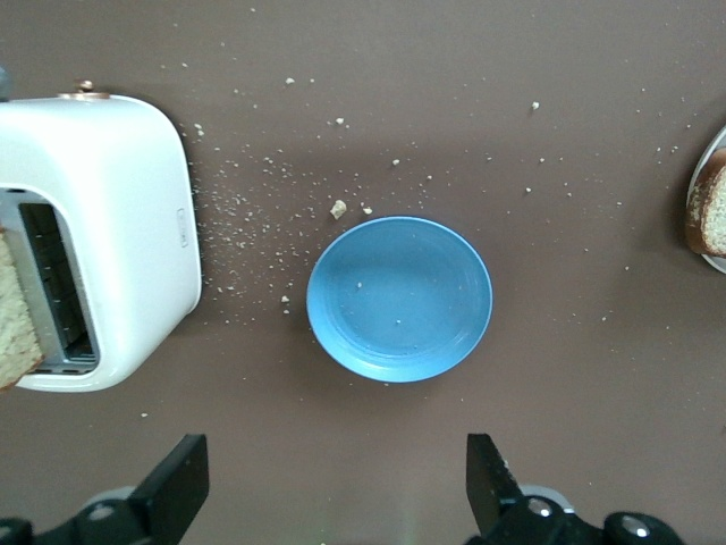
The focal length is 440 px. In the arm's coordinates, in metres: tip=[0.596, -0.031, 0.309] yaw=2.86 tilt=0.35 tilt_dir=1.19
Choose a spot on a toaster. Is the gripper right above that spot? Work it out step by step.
Toaster: at (96, 210)
Where the gripper would land: (366, 207)
Error right in the picture: about -0.179 m
Error up in the picture: about 0.044 m
Picture right, in the arm's axes = (cos(yaw), sin(yaw)) = (cos(2.86), sin(2.86)) = (-0.961, 0.278)
Picture up, in the arm's axes = (-sin(yaw), cos(yaw)) = (-0.278, -0.961)
Move = error right * picture right + error up * picture up = -0.179 * (-0.961, 0.278) + 0.044 * (-0.278, -0.961) = (0.160, -0.092) m
New position = tip + move = (0.596, -0.031) + (0.160, -0.092) = (0.756, -0.123) m
Length of the move = sqrt(0.160^2 + (-0.092)^2) = 0.185 m
Lined up (within 0.02 m)? 0.185 >= 0.02, so no
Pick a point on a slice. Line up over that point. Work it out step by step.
Slice: at (707, 199)
Where the gripper would land: (366, 207)
Error right in the picture: about 0.316 m
Error up in the picture: about 0.015 m
Picture right, in the arm's axes = (cos(yaw), sin(yaw)) = (cos(2.86), sin(2.86)) = (-0.961, 0.278)
Picture up, in the arm's axes = (-sin(yaw), cos(yaw)) = (-0.278, -0.961)
Move = error right * picture right + error up * picture up = 0.316 * (-0.961, 0.278) + 0.015 * (-0.278, -0.961) = (-0.308, 0.073) m
New position = tip + move = (0.596, -0.031) + (-0.308, 0.073) = (0.288, 0.042) m
Length of the move = sqrt((-0.308)^2 + 0.073^2) = 0.317 m
Lined up before moving (within 0.02 m)? 0.317 >= 0.02, so no
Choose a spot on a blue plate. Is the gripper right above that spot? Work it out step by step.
Blue plate: at (399, 290)
Where the gripper would land: (366, 207)
Error right in the picture: about 0.036 m
Error up in the picture: about -0.091 m
Picture right, in the arm's axes = (cos(yaw), sin(yaw)) = (cos(2.86), sin(2.86)) = (-0.961, 0.278)
Picture up, in the arm's axes = (-sin(yaw), cos(yaw)) = (-0.278, -0.961)
Move = error right * picture right + error up * picture up = 0.036 * (-0.961, 0.278) + (-0.091) * (-0.278, -0.961) = (-0.009, 0.097) m
New position = tip + move = (0.596, -0.031) + (-0.009, 0.097) = (0.587, 0.066) m
Length of the move = sqrt((-0.009)^2 + 0.097^2) = 0.097 m
Lined up (within 0.02 m)? 0.097 >= 0.02, so no
